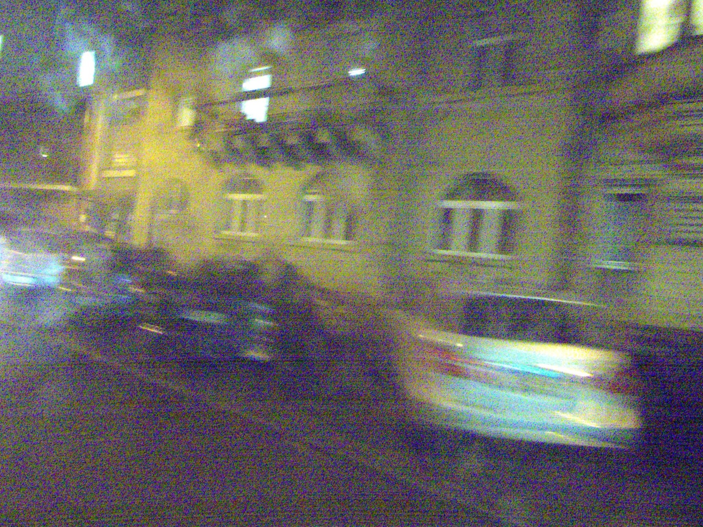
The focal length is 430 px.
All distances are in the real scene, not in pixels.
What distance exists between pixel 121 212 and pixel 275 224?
1133 centimetres

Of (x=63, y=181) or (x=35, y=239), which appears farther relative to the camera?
(x=63, y=181)

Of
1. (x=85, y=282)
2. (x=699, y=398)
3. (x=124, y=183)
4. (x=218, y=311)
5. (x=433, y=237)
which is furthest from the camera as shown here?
(x=124, y=183)

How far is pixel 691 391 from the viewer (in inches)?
160

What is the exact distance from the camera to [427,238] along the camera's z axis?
10602 millimetres

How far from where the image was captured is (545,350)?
11.3 feet

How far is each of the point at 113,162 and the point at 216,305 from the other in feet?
56.4

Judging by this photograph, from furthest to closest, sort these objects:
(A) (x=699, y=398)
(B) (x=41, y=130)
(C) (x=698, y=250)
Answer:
(B) (x=41, y=130) > (C) (x=698, y=250) > (A) (x=699, y=398)

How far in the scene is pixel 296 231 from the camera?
1236cm

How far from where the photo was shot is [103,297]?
687cm

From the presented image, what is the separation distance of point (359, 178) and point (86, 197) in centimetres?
1152

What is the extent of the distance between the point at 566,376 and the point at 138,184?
57.1 ft

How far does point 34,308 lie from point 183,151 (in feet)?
28.7

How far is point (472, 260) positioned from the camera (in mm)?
9912

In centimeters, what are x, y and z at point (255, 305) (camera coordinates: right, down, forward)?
(-113, 48, 510)

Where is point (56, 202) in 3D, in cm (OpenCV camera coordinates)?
(-1422, -284, 2082)

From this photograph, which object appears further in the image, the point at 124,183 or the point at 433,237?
the point at 124,183

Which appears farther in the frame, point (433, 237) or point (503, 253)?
point (433, 237)

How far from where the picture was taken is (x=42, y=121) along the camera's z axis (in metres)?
20.4

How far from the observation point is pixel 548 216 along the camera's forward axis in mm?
9198

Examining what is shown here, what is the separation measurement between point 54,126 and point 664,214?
23098mm

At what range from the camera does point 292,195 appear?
40.7ft

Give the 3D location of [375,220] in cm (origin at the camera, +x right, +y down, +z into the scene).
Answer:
(60, -103, 1092)
